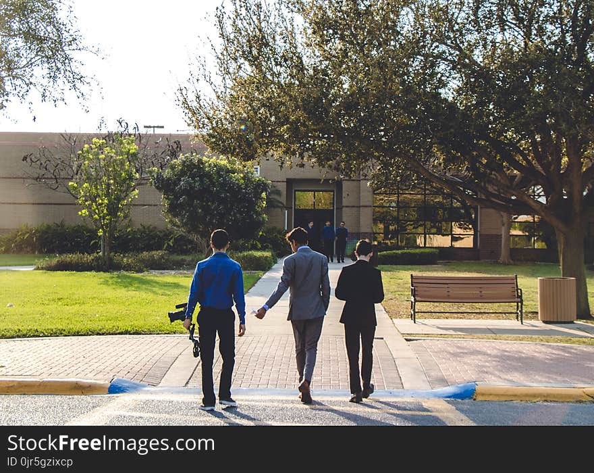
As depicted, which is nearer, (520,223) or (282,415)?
(282,415)

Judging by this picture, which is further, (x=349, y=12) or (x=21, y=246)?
(x=21, y=246)

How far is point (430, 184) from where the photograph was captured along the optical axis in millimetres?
18797

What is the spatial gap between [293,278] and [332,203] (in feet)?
84.8

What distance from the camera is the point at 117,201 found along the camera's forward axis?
74.8ft

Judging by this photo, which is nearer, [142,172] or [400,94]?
[400,94]

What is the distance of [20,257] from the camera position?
28750mm

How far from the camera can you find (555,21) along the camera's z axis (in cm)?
1221

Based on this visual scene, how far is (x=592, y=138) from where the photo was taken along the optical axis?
38.1 feet

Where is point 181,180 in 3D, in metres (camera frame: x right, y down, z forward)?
(-4.33, -2.11, 24.25)

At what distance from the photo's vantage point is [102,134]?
30.8 metres

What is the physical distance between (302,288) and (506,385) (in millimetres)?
2576

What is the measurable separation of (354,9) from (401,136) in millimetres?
2600

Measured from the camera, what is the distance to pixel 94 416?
6.06m

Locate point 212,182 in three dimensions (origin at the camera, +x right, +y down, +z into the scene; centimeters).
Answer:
(-316, -202, 2438)

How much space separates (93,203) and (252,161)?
33.1 ft

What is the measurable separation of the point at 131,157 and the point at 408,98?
46.8 feet

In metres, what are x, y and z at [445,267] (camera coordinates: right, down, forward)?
(6.00, 1.27, 26.12)

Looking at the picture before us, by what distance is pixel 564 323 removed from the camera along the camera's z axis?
12.7m

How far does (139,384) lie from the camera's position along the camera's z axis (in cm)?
751

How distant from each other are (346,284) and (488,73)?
274 inches
